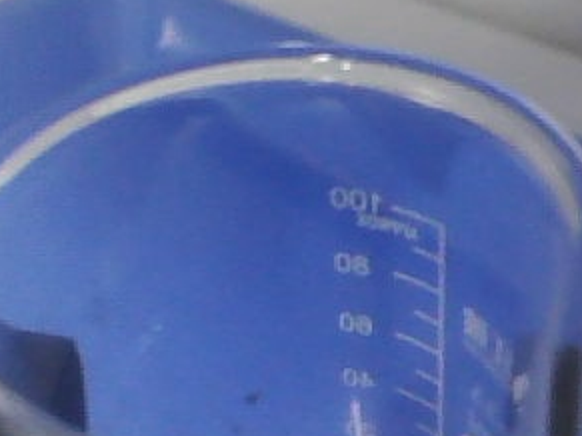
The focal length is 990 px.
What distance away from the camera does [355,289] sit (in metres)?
0.134

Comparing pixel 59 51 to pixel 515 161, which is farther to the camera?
pixel 59 51

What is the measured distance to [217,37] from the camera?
284 mm

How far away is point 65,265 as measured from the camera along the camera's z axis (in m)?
0.114

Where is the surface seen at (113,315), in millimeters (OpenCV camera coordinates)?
(-22, 12, 123)

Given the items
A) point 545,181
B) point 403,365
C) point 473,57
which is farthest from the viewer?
point 473,57

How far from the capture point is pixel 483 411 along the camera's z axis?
0.116 meters

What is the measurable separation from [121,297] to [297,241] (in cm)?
3.3

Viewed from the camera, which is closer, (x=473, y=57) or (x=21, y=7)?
(x=21, y=7)

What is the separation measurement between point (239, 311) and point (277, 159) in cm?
3.8

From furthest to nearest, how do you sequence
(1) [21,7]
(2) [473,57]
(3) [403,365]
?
(2) [473,57]
(1) [21,7]
(3) [403,365]

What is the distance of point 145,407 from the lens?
0.129 m

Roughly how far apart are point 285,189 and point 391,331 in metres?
0.025

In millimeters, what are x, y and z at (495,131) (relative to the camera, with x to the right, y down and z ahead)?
(23, -10, 111)

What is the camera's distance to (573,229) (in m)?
0.104

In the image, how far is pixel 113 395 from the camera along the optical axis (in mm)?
123

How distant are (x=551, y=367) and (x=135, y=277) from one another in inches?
2.07

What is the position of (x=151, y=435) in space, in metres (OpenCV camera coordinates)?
(-0.018, 0.028, 0.131)

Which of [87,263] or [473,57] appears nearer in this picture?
[87,263]

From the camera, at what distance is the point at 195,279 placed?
5.54 inches

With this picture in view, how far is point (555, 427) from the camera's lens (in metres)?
0.096

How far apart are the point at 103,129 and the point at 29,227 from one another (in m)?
0.014

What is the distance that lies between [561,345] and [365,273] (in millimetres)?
32
